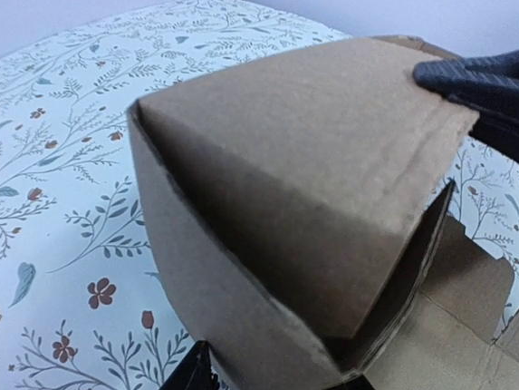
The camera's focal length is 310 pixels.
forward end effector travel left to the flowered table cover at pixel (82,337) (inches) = 0.7
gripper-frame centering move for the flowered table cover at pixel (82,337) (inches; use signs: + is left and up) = [3.5, -1.0]
